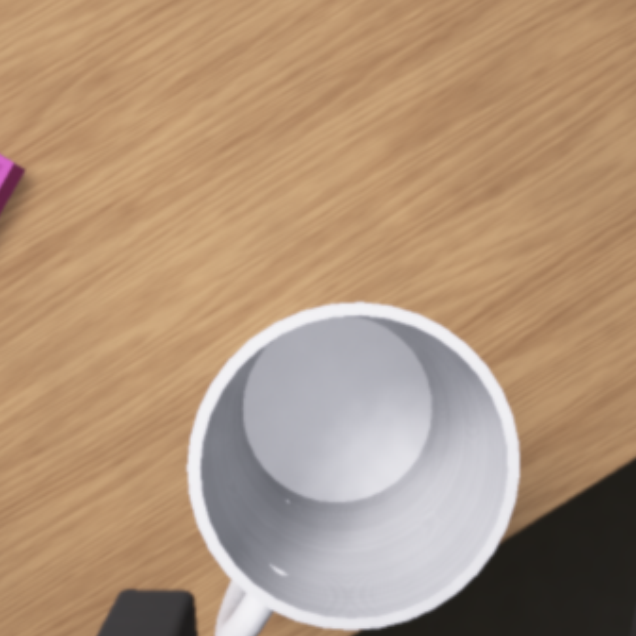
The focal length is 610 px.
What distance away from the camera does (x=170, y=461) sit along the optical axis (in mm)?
268

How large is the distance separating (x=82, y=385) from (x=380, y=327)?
131 mm

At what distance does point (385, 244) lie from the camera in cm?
26.9

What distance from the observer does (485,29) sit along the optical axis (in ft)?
0.886

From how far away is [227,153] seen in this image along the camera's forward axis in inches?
10.58

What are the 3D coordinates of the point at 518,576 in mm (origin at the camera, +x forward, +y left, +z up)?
(631, -216, -280)

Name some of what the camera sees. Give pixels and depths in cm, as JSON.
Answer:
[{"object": "mug", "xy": [350, 470], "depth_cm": 26.5}]

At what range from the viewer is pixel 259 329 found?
0.269 m

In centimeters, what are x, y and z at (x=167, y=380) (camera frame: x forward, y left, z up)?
(26.8, 6.5, -2.8)

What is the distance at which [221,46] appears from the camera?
0.269 meters

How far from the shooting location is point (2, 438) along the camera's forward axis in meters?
0.268

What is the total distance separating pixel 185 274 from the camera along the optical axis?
0.268 m
